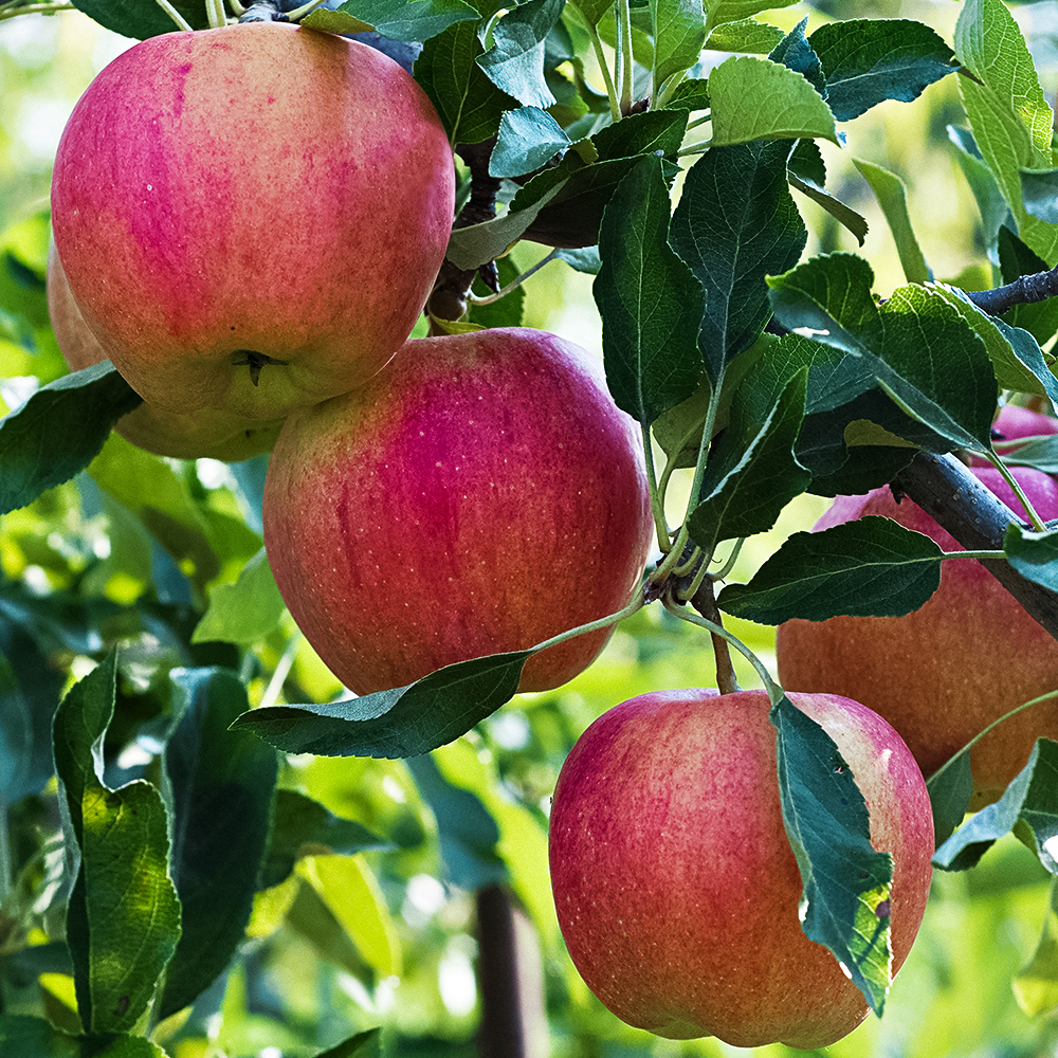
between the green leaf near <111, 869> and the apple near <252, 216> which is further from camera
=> the green leaf
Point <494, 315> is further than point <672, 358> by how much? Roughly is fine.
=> 10 cm
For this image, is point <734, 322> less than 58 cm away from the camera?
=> yes
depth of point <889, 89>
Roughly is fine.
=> 41 cm
